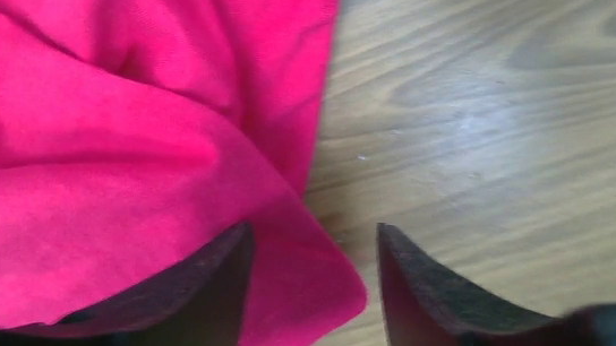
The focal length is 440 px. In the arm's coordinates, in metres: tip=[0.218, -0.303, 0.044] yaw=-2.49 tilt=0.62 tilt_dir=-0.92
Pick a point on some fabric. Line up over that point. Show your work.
Fabric: pixel (148, 45)
Spot straight below the gripper: (314, 228)
Gap right in the picture: about -0.050 m
Gap up in the picture: about 0.060 m
Picture right, in the arm's axes = (cos(yaw), sin(yaw)) = (cos(-2.49), sin(-2.49)) = (-0.795, -0.606)
Picture up, in the arm's axes = (-sin(yaw), cos(yaw)) = (0.606, -0.795)
Move = gap right * picture right + gap up * picture up = -0.050 * (-0.795, -0.606) + 0.060 * (0.606, -0.795) = (0.076, -0.017) m
Goal = tip + move = (0.218, -0.303) + (0.076, -0.017) = (0.294, -0.320) m
Distance to move = sqrt(0.076^2 + (-0.017)^2) = 0.078 m
Lined up before the move (within 0.02 m)? 0.078 >= 0.02, so no
